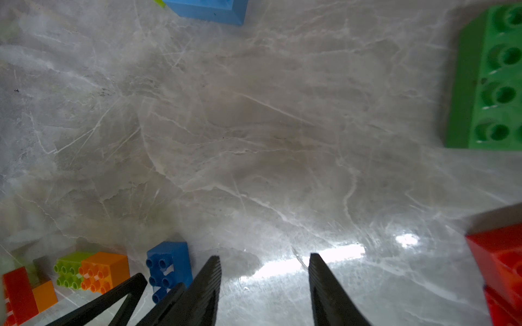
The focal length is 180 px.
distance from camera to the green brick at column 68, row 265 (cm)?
21.5
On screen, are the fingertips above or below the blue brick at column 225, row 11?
below
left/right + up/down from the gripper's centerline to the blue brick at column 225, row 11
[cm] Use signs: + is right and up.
-2.6, 11.9
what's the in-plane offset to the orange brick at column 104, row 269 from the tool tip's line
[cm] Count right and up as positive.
-16.6, -9.3
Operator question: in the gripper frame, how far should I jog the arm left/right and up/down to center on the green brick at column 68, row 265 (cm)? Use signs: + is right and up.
-22.6, -10.9
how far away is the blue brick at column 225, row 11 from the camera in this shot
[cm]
13.1
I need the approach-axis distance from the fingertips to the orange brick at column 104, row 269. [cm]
6.2
